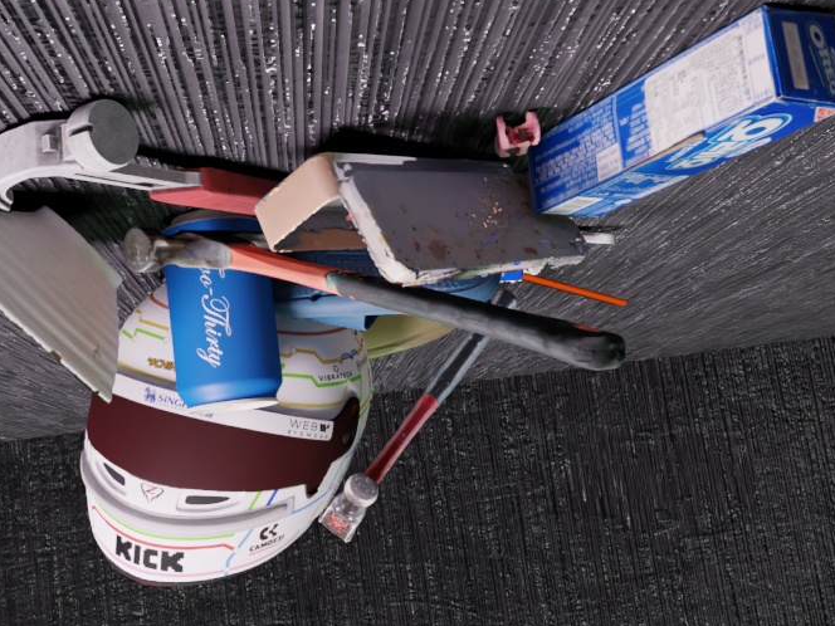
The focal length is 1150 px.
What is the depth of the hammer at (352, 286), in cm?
71.7
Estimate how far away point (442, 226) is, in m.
0.71
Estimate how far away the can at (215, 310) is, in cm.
87.0
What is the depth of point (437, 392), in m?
1.11
